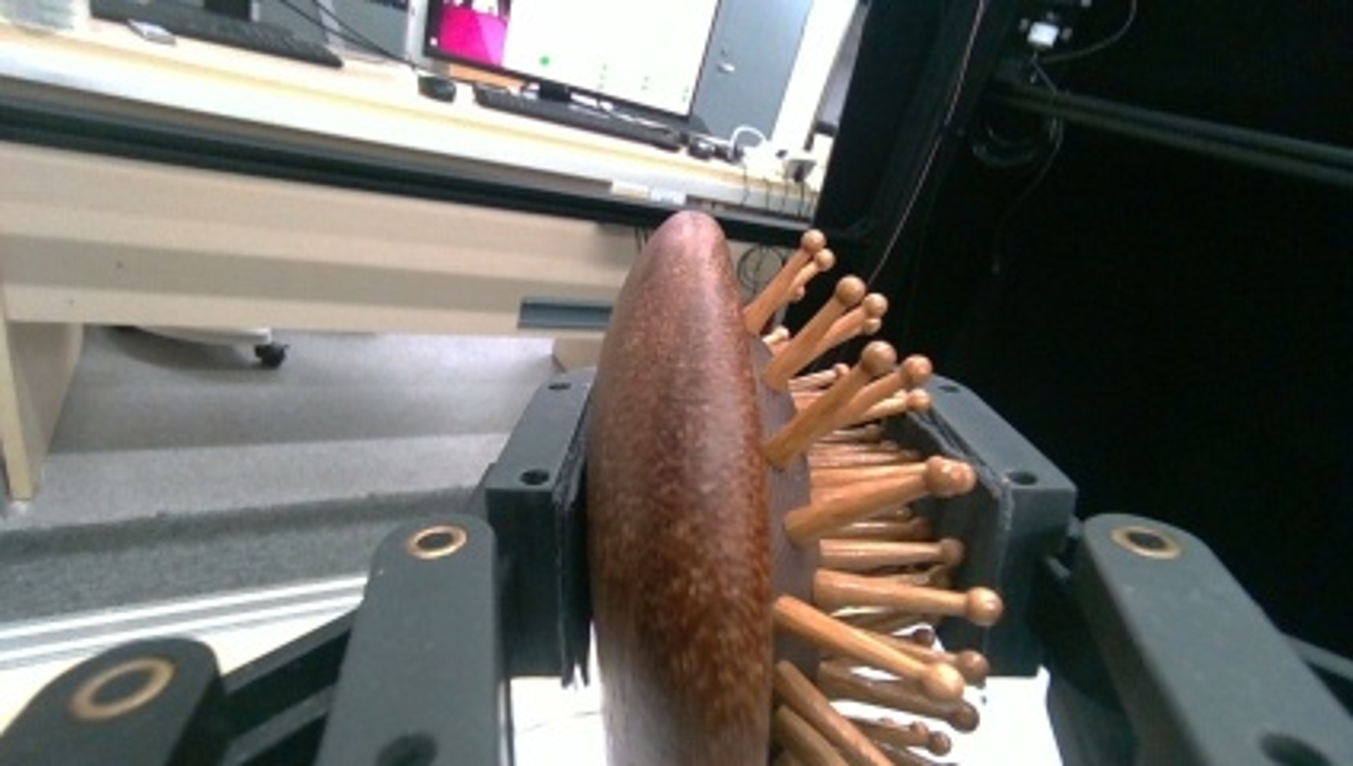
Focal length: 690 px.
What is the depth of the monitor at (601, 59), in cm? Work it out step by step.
Actual size ≈ 59.0 cm
Edges: (435, 59), (703, 59)
Size in the image = 703 − 435 = 268 px
Depth = focal length × actual size / size in the image = 690 × 59.0 / 268 = 151.9 cm
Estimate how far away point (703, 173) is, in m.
1.410
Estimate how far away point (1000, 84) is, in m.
1.188
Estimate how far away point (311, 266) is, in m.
1.169
